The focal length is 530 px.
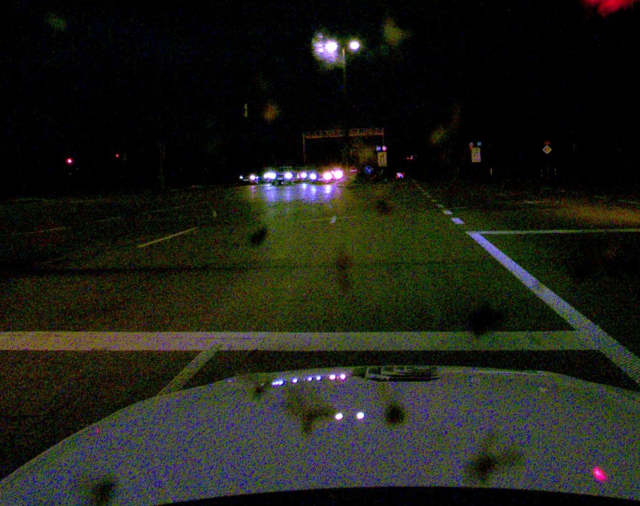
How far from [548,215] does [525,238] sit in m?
5.18

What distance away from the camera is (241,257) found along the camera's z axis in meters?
9.63

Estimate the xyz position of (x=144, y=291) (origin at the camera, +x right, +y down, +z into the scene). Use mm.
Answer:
(-2190, 449, 7278)

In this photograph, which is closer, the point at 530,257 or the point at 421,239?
the point at 530,257

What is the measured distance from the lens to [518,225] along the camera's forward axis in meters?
12.9

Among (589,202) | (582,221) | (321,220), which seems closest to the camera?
(582,221)

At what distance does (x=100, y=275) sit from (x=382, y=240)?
5.20 m

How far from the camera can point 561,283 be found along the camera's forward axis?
6581 millimetres

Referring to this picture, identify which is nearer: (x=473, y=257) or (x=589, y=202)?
(x=473, y=257)

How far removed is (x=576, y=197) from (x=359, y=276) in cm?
1837

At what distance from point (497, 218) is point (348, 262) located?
24.8ft

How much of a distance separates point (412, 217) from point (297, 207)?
20.5ft

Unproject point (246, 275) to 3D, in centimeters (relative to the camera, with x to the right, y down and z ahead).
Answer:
(-102, 29, 801)

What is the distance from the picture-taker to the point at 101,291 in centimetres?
732

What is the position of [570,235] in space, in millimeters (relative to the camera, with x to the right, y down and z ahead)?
(5291, -314, 10743)

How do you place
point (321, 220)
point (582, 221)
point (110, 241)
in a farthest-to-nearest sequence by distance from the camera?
1. point (321, 220)
2. point (582, 221)
3. point (110, 241)

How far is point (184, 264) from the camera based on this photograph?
9.03 metres

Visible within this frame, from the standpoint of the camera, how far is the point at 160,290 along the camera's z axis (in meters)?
7.18

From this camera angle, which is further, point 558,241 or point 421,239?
point 421,239

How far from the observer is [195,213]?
19464 millimetres

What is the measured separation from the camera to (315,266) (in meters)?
8.31

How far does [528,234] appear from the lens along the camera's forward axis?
11120 millimetres

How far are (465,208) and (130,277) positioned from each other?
42.5ft
